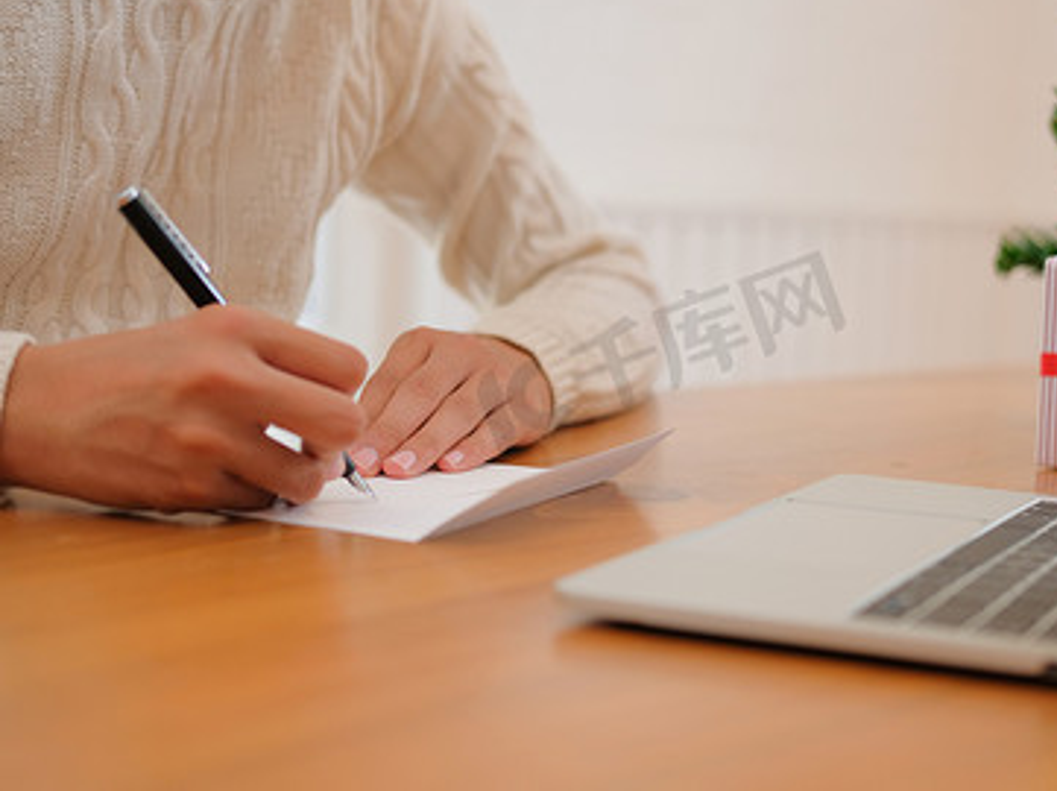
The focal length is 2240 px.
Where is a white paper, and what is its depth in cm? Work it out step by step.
Pixel: (452, 496)
Endpoints: (244, 514), (669, 432)
Apparent size = sqrt((669 - 244)**2 + (514 - 432)**2) = 433 px
Real size ~ 16.1 cm
Depth = focal length * real size / apparent size = 2240 * 16.1 / 433 = 83.3 cm
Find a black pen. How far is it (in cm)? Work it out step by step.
Pixel: (191, 273)
Endpoints: (124, 191), (373, 496)
Apparent size = sqrt((373 - 124)**2 + (496 - 191)**2) = 394 px
Real size ~ 14.9 cm
Depth = focal length * real size / apparent size = 2240 * 14.9 / 394 = 84.7 cm
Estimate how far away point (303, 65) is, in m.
1.173
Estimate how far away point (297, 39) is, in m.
1.169
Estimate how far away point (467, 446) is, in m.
0.949
